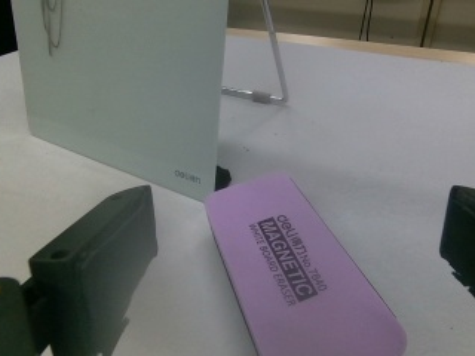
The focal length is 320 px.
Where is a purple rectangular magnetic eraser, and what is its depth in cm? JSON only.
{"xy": [318, 313], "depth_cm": 12.3}
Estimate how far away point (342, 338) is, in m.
0.12
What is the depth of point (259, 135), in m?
0.27
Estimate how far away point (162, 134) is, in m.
0.21
